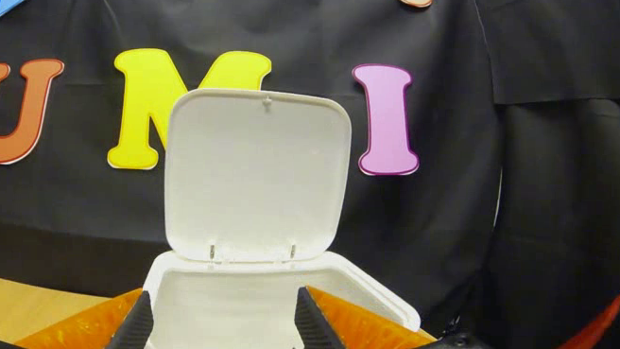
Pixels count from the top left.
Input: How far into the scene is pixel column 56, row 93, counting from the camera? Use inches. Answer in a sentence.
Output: From where the picture was taken, pixel column 56, row 93 is about 17.2 in away.
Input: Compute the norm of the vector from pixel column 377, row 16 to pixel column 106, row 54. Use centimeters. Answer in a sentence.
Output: The direct distance between pixel column 377, row 16 and pixel column 106, row 54 works out to 66.5 cm.
